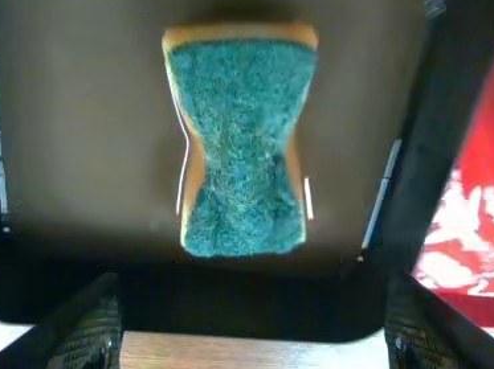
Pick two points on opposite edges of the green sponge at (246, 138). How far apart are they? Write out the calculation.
True size ≈ 9.5 cm
Opposite edges: (238, 21), (255, 254)
Size in the image = sqrt((255 - 238)^2 + (254 - 21)^2) = 234 px
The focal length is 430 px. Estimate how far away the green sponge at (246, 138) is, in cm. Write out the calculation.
Depth = focal length * true size / size in the image = 430 * 9.5 / 234 = 17.5 cm
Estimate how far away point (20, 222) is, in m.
0.200
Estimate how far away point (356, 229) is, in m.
0.213
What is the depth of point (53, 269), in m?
0.203
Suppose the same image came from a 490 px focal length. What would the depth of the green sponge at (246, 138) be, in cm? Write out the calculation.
Depth = focal length * true size / size in the image = 490 * 9.5 / 234 = 19.9 cm
